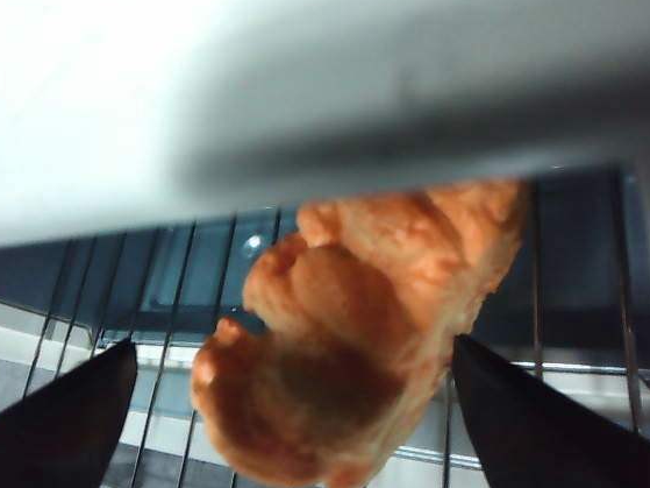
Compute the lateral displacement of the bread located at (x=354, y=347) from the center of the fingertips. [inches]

I'd say 0.5 inches to the right.

